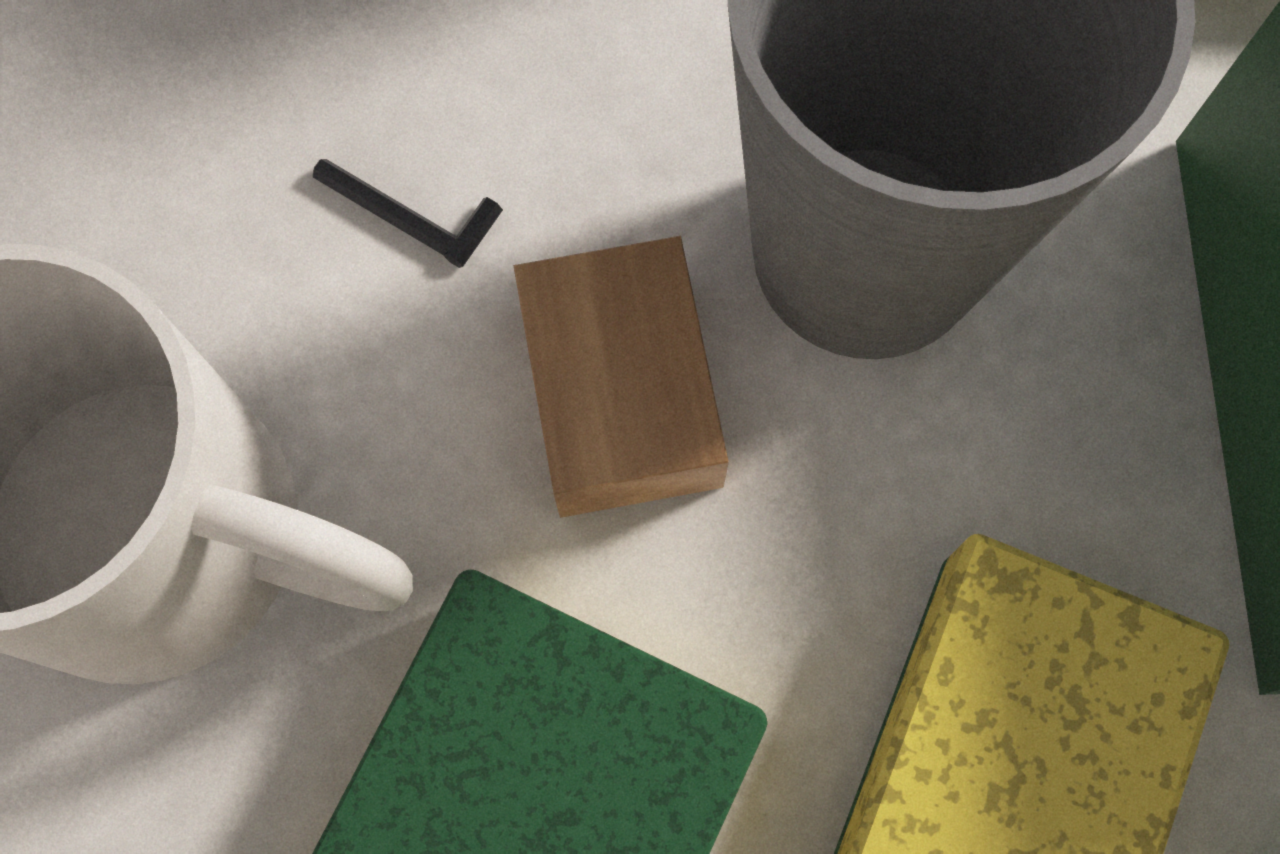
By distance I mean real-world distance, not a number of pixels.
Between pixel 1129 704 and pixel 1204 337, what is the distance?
99 mm

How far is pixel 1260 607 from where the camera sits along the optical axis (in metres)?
0.33

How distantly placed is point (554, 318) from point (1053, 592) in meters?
0.12

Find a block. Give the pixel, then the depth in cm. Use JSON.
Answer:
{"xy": [621, 376], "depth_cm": 32.9}

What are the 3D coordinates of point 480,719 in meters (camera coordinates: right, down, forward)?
(-0.032, 0.059, 0.305)

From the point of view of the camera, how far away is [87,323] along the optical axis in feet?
1.01

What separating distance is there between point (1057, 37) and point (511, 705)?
0.562 feet

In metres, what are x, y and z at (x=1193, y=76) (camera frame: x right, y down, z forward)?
(0.137, -0.087, 0.374)

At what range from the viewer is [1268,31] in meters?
0.31

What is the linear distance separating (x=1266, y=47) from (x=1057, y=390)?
0.284 feet

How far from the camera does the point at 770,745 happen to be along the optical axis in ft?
1.08

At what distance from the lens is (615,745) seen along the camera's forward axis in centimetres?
30.3

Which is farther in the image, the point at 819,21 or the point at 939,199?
the point at 819,21

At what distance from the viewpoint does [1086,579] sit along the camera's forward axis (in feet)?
1.02

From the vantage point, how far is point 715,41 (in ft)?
1.24

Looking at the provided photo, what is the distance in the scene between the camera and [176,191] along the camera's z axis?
0.37m

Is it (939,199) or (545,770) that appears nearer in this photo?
(939,199)

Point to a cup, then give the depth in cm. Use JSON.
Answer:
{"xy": [933, 130], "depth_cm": 35.0}

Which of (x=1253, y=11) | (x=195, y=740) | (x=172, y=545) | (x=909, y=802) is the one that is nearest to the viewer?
(x=172, y=545)
